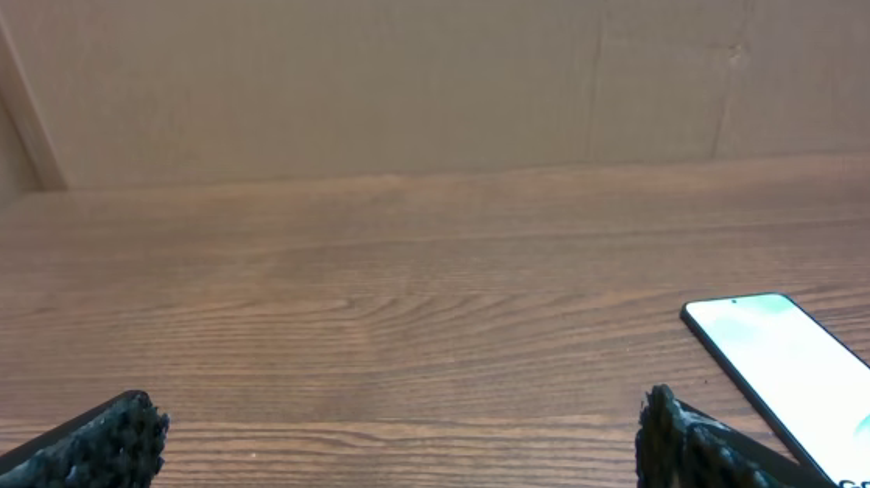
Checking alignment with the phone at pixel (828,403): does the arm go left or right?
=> From what I can see, right.
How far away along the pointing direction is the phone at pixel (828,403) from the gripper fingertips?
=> Around 14 cm forward.
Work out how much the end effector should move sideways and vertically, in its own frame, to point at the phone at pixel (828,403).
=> It's 24 cm right and 13 cm down in the gripper's frame.
